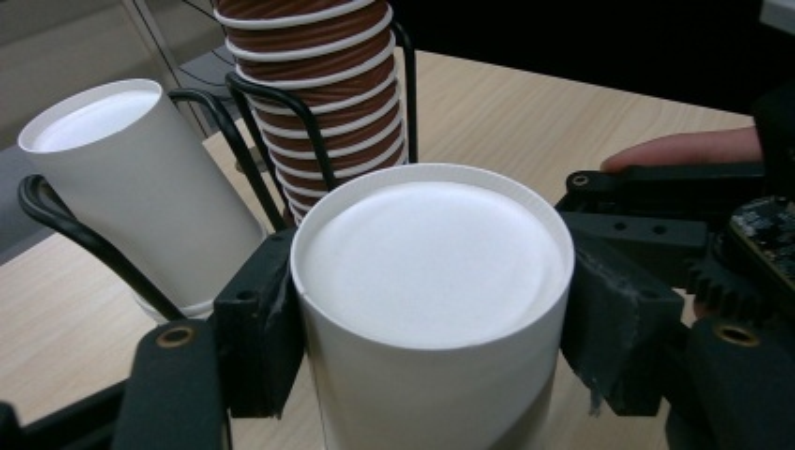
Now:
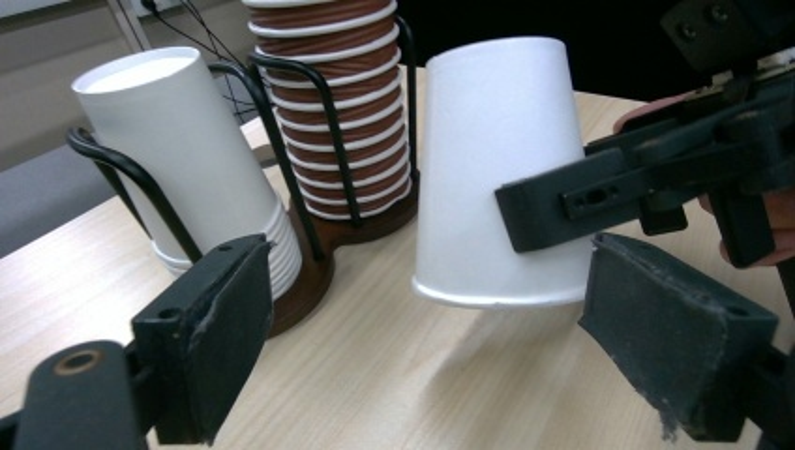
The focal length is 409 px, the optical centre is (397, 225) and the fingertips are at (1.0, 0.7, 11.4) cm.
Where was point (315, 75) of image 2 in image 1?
[297, 105]
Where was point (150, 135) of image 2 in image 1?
[110, 194]
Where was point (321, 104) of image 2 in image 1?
[305, 131]
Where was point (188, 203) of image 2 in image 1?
[159, 263]
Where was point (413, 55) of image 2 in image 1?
[411, 47]
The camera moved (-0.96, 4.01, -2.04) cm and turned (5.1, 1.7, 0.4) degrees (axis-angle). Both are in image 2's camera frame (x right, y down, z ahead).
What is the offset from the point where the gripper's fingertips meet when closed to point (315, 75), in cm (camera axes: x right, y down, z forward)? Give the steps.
Match in image 1: (297, 105)
Lens distortion: small
Without the rotation = (297, 105) rotated by (-5.1, -1.7, -0.4) degrees = (286, 144)
Parallax in y = 144 - 75 = 69 px
Pixels from centre = 144 - 225 = -81 px
Depth = (focal length * move down - pixels from centre * move ahead) / parallax = (409 * 4.01 - (-81) * (-2.04)) / 69 = (1640.09 - 165.24) / 69 = 1474.85 / 69 = 21.4 cm
Right of the camera = (x - centre x) * depth / focal length = (315 - 397) * 21.4 / 409 = -4.3 cm
Down from the camera = (y - centre y) * depth / focal length = (75 - 225) * 21.4 / 409 = -7.8 cm
Offset = (right, down, depth) - fingertips = (-4.3, -7.8, 21.4) - (1.0, 0.7, 11.4) = (-5.3, -8.5, 10.0) cm
Between the fingers? no
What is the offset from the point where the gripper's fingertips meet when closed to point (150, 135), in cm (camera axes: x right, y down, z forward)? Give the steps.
Match in image 1: (110, 194)
Lens distortion: small
Without the rotation = (110, 194) rotated by (-5.1, -1.7, -0.4) degrees = (92, 232)
Parallax in y = 232 - 135 = 97 px
Pixels from centre = 232 - 225 = 7 px
Depth = (focal length * move down - pixels from centre * move ahead) / parallax = (409 * 4.01 - 7 * (-2.04)) / 97 = (1640.09 - (-14.28)) / 97 = 1654.37 / 97 = 17.1 cm
Right of the camera = (x - centre x) * depth / focal length = (150 - 397) * 17.1 / 409 = -10.3 cm
Down from the camera = (y - centre y) * depth / focal length = (135 - 225) * 17.1 / 409 = -3.8 cm
Offset = (right, down, depth) - fingertips = (-10.3, -3.8, 17.1) - (1.0, 0.7, 11.4) = (-11.3, -4.5, 5.7) cm
Between the fingers? no
